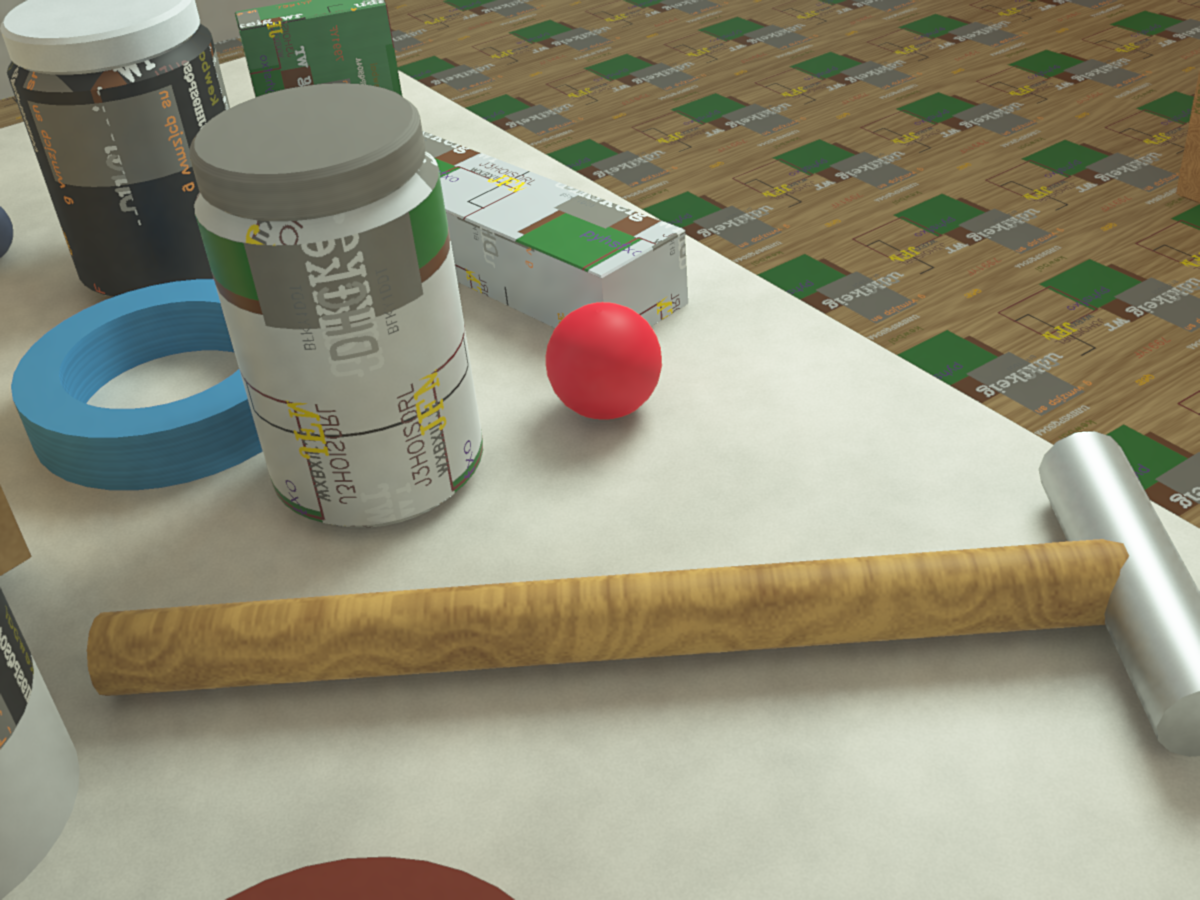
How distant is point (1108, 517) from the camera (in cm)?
40.1

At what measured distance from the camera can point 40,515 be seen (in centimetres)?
48.5

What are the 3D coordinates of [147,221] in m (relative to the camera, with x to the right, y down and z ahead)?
(-0.192, -0.097, 0.574)

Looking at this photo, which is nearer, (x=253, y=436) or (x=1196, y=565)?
(x=1196, y=565)

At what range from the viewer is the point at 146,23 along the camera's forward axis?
1.769 feet

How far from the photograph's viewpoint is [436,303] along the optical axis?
0.429 meters

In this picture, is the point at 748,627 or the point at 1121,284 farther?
the point at 1121,284

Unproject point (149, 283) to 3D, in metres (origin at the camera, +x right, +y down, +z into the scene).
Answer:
(-0.196, -0.073, 0.591)

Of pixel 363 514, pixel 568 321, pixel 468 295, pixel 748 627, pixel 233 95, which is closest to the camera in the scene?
pixel 748 627

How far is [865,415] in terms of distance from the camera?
19.44 inches

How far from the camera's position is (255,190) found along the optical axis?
387 mm

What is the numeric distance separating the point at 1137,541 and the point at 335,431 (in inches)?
9.64

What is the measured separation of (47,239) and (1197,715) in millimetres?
554

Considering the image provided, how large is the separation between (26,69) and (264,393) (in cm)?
21.7

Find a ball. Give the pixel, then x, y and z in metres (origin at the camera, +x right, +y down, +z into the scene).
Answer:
[603, 361], at (0.001, -0.031, 0.476)

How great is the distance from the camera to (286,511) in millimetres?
476

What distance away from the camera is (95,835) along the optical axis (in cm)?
36.8

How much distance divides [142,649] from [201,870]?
0.230 feet
